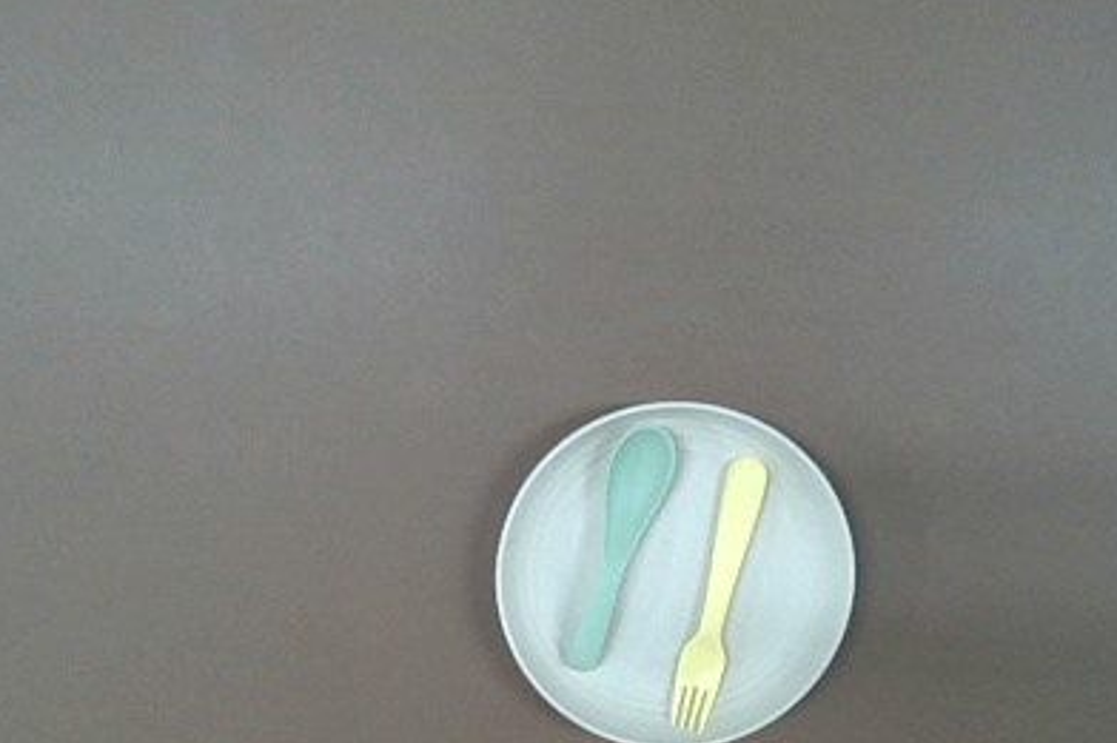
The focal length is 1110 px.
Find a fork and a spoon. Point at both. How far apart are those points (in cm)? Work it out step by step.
Fork: pixel (747, 476), depth ≈ 61.9 cm
Spoon: pixel (639, 473), depth ≈ 61.9 cm
Difference in the image plane ≈ 6.1 cm
Depth difference = 61.9 − 61.9 = 0.0 cm
Straight-line distance = √(difference in the image plane² + depth difference²) = √(6.1² + 0.0²) = 6.1 cm
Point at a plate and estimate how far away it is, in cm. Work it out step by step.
Position in the image: (793, 604)
Edge pixels: (497, 576), (853, 576)
Apparent size = 853 − 497 = 356 px
Real size ≈ 20.1 cm
Depth = focal length × real size ÷ apparent size = 1110 × 20.1 ÷ 356 = 62.7 cm
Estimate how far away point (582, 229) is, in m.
0.61
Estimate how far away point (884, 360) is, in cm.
61.4
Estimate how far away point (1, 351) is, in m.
0.62
